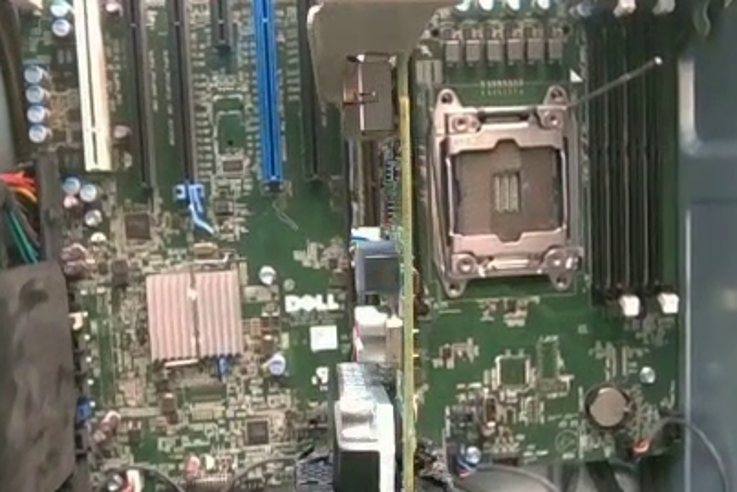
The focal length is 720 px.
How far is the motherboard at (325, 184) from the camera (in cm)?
35.9
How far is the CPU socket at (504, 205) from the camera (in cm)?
35.6
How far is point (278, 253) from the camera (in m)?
0.356
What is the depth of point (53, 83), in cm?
34.0
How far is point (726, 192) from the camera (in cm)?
33.2
